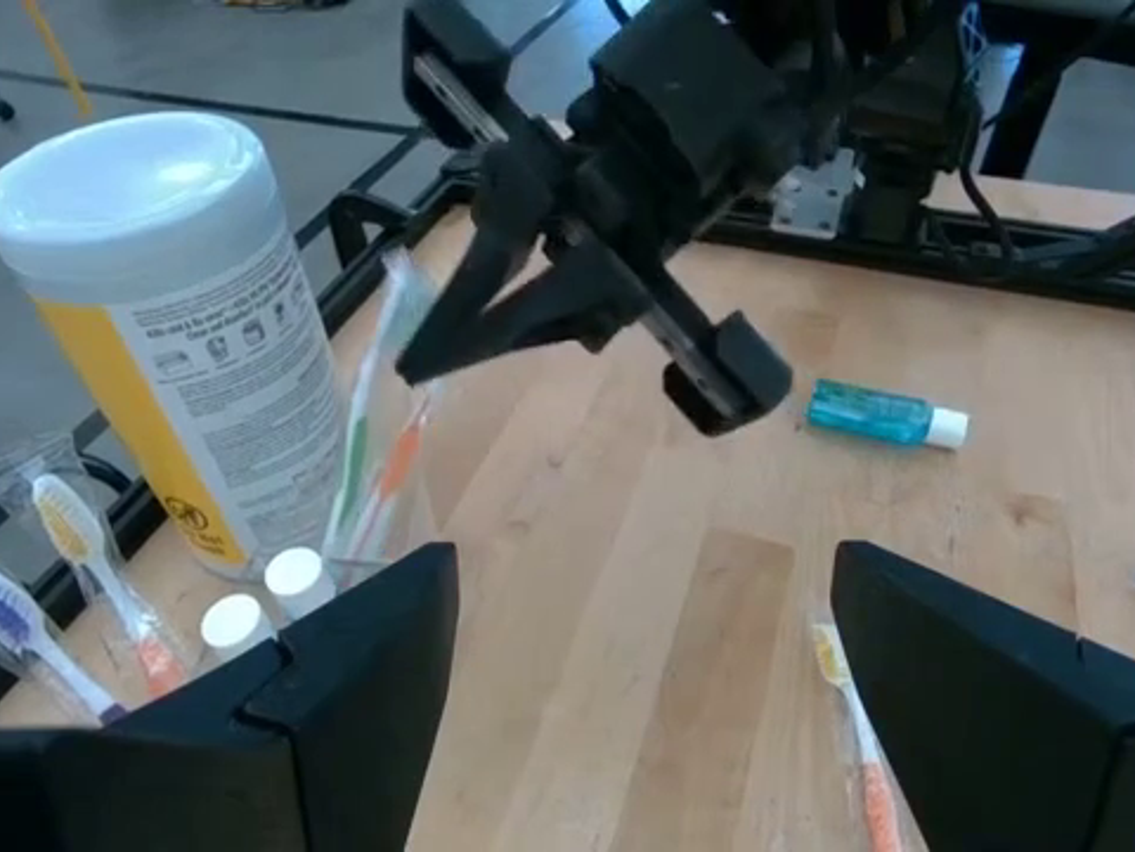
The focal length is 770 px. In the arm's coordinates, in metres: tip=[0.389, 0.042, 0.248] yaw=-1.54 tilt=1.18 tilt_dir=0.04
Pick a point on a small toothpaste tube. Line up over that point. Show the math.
Small toothpaste tube: at (866, 412)
Going straight down, the gripper lands: below the image
Error right in the image: about 0.162 m
Error up in the image: about 0.277 m
Image right, in the arm's axes = (cos(yaw), sin(yaw)) = (cos(-1.54), sin(-1.54)) = (0.031, -1.000)
Image up, in the arm's axes = (-sin(yaw), cos(yaw)) = (1.000, 0.031)
Move = error right * image right + error up * image up = 0.162 * (0.031, -1.000) + 0.277 * (1.000, 0.031) = (0.282, -0.153) m
Target = tip + move = (0.389, 0.042) + (0.282, -0.153) = (0.671, -0.111) m
Length of the move = sqrt(0.282^2 + (-0.153)^2) = 0.321 m
Lined up before the move (within 0.02 m)? 0.321 >= 0.02, so no
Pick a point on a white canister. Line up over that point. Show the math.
White canister: at (131, 211)
Going straight down, the gripper lands: below the image
Error right in the image: about -0.168 m
Error up in the image: about 0.186 m
Image right, in the arm's axes = (cos(yaw), sin(yaw)) = (cos(-1.54), sin(-1.54)) = (0.031, -1.000)
Image up, in the arm's axes = (-sin(yaw), cos(yaw)) = (1.000, 0.031)
Move = error right * image right + error up * image up = -0.168 * (0.031, -1.000) + 0.186 * (1.000, 0.031) = (0.181, 0.174) m
Target = tip + move = (0.389, 0.042) + (0.181, 0.174) = (0.570, 0.216) m
Length of the move = sqrt(0.181^2 + 0.174^2) = 0.251 m
Lined up before the move (within 0.02 m)? 0.251 >= 0.02, so no
